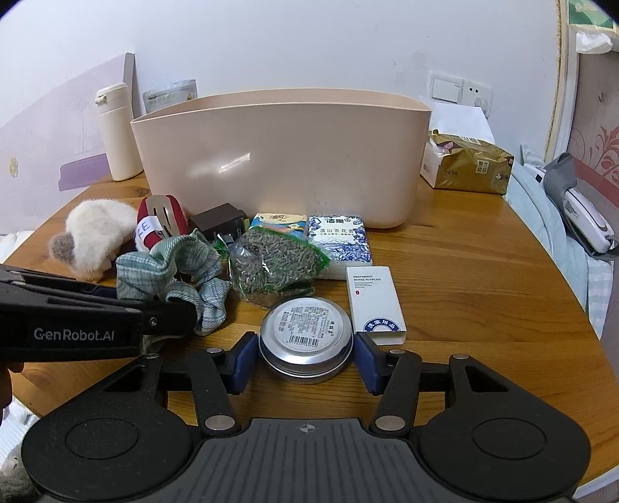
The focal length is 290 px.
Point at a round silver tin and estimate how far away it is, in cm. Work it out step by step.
Location: (306, 334)
Edges: (259, 340), (352, 340)
Size in the image = 352 − 259 = 93 px
True size ≈ 4.5 cm
Distance from the camera = focal length × true size ÷ size in the image = 290 × 4.5 ÷ 93 = 14.0 cm
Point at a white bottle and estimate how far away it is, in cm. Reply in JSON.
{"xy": [112, 100], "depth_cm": 33.9}
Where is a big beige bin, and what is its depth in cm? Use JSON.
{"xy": [286, 151], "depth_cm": 21.6}
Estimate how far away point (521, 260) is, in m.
0.237
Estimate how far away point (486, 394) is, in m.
0.061
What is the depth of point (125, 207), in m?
0.254
